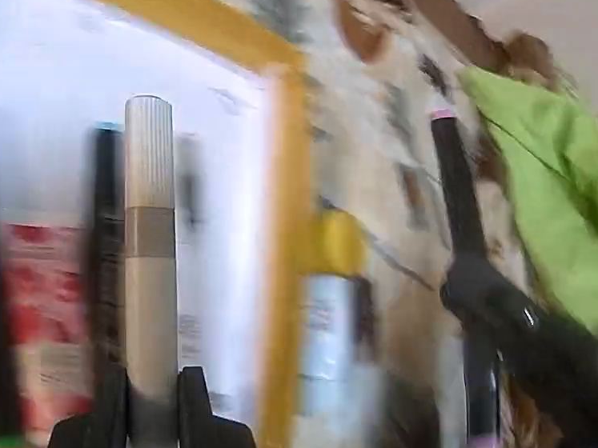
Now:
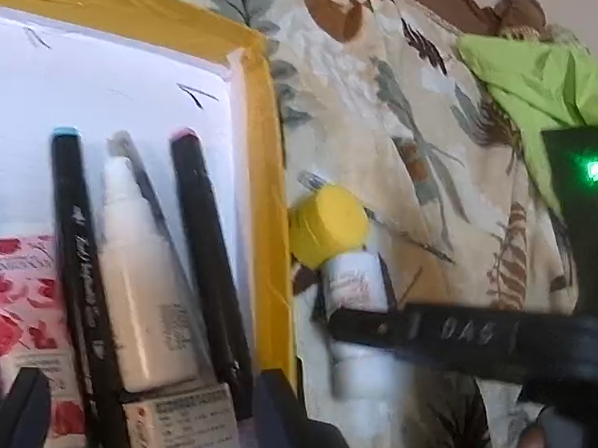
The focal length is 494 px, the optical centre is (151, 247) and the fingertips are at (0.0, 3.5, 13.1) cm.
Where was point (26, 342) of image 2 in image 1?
[46, 334]
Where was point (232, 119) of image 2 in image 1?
[263, 132]
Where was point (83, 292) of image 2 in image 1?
[107, 291]
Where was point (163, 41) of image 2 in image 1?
[206, 42]
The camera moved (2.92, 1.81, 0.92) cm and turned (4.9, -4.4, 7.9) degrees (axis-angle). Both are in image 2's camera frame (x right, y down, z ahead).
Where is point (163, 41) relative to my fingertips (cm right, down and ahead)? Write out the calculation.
Same point in image 1: (206, 42)
Lens distortion: significant, but it mostly cancels in the depth
Without the rotation = (206, 42) rotated by (-4.9, 4.4, -7.9) degrees = (217, 80)
Shift in x = 217 - 163 = 54 px
Pixels from centre = 217 - 151 = 66 px
Depth = (focal length * move right - pixels from centre * move ahead) / shift = (494 * 2.92 - 66 * 0.92) / 54 = (1442.48 - 60.72) / 54 = 1381.76 / 54 = 25.6 cm
Right of the camera ≈ 0.7 cm
Down from the camera ≈ -11.4 cm
From the fingertips = (right, down, depth) - fingertips = (0.7, -11.4, 25.6) - (0.0, 3.5, 13.1) = (0.7, -14.9, 12.5) cm
Would closing now pinch that exact spot? no
